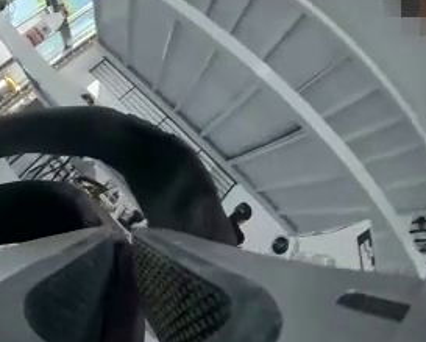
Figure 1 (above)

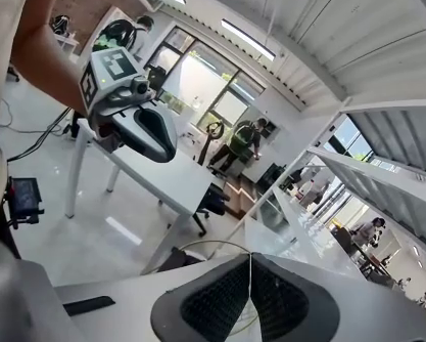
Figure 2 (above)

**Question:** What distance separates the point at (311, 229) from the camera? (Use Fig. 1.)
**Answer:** approximately 118.4 centimetres

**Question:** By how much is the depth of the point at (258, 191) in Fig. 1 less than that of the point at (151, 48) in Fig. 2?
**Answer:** 301.5 centimetres

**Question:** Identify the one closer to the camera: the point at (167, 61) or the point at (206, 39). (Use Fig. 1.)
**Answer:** the point at (206, 39)

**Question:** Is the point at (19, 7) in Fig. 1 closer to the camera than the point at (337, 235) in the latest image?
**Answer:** nope

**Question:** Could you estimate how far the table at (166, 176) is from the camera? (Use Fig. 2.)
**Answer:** approximately 85.9 centimetres

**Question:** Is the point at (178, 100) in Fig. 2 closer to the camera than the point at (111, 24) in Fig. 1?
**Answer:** nope

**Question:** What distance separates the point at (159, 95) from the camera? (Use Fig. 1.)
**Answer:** approximately 111.2 centimetres

